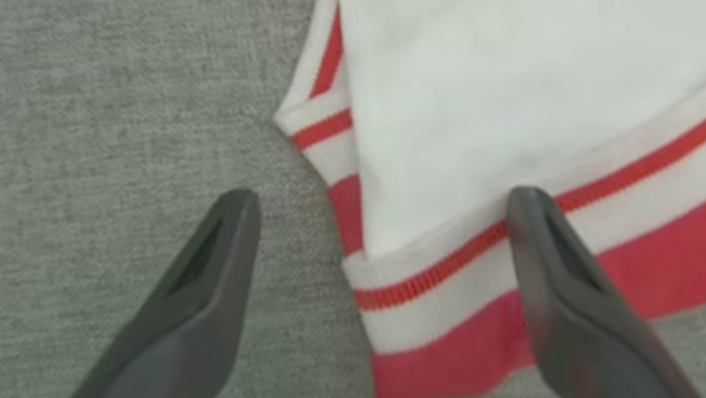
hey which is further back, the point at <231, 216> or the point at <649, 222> The point at <649, 222>
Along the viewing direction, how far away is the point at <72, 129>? 0.120 m
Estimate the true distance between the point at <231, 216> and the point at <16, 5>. 0.068 m
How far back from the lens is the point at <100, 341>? 0.118 m
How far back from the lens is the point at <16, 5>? 0.121 m
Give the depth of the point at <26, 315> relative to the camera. 0.118 m
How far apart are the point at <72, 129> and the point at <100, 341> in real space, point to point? 0.040 m
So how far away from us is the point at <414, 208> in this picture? 0.120 m
